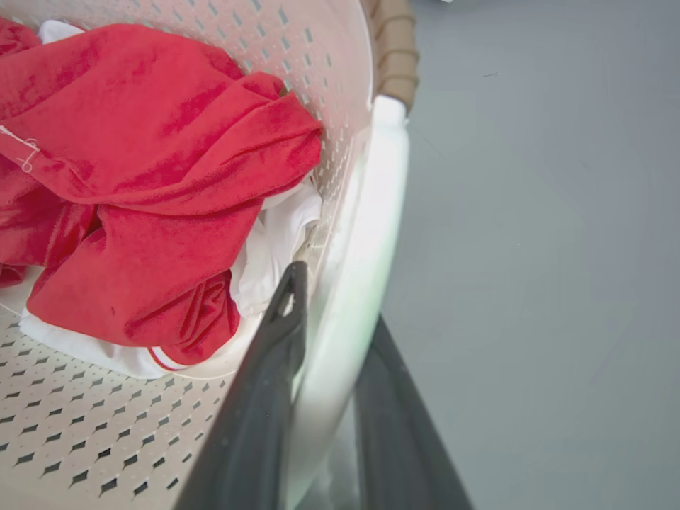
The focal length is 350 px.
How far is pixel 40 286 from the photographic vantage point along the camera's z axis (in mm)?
192

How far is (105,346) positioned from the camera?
7.83 inches

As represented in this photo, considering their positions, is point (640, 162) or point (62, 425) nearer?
point (62, 425)

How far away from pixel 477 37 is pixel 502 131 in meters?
0.140

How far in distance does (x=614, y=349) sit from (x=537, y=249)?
0.143 metres

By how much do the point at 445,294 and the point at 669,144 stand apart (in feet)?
0.996

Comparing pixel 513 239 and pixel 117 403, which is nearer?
pixel 117 403

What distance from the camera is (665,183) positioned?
15.69 inches

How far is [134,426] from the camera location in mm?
176

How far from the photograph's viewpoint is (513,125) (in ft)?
1.584

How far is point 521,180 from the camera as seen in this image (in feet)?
1.561

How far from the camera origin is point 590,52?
49.4 cm

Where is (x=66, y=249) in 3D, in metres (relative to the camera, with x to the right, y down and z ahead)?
(-0.156, -0.003, 0.188)

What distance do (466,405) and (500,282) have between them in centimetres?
15.8

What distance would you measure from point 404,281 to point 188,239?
12.76 inches

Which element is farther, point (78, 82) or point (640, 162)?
point (640, 162)

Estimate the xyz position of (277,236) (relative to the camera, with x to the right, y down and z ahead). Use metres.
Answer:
(-0.037, -0.011, 0.206)

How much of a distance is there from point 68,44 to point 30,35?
0.182 feet

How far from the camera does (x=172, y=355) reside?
7.78 inches

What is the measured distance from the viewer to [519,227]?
1.543ft

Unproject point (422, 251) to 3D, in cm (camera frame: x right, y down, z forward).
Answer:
(10.6, -0.6, 46.2)
